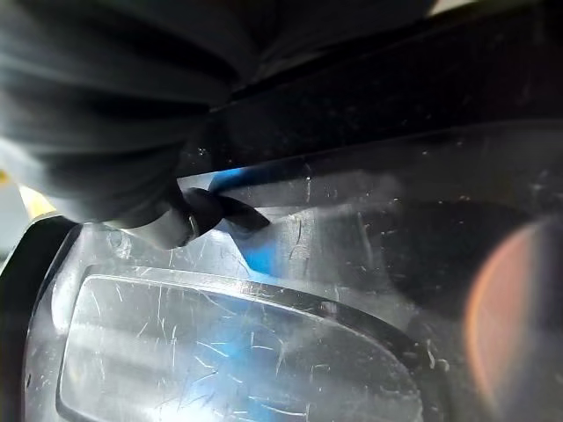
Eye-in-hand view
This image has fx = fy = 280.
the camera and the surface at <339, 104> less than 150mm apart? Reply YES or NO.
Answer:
YES
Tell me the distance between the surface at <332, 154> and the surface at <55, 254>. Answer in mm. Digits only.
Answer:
195
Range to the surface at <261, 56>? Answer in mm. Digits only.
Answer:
69
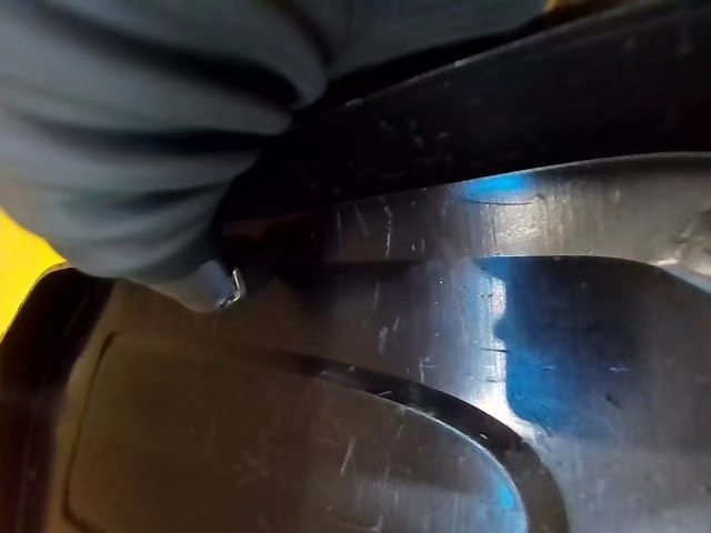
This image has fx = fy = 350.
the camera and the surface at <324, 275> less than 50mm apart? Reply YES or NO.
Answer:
NO
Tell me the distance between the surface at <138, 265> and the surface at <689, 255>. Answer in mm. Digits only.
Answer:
108
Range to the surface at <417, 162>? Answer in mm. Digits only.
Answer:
83
